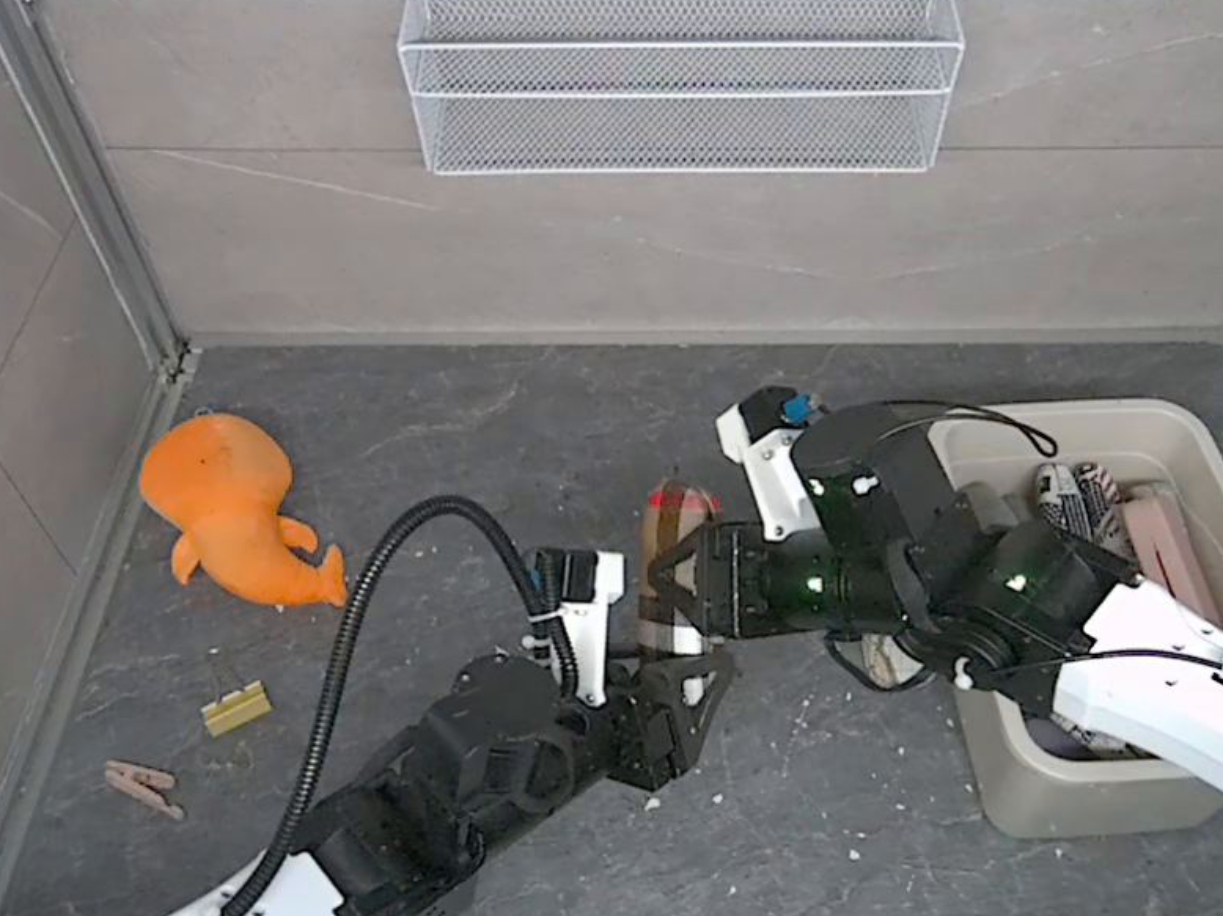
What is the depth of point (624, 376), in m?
1.209
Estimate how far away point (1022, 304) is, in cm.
125.1
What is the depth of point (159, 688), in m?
0.973
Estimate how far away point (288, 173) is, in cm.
110.2
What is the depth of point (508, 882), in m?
0.872
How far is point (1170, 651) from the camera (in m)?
0.506
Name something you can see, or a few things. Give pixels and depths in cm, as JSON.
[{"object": "small yellow clip", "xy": [250, 703], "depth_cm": 95.3}, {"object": "white wire mesh basket", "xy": [480, 43], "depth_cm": 93.8}, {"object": "wooden clothespin", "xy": [151, 786], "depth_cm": 91.2}, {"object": "orange plush toy", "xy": [222, 479], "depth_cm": 101.6}]
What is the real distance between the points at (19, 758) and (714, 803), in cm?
59.9
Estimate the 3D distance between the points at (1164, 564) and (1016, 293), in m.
0.449
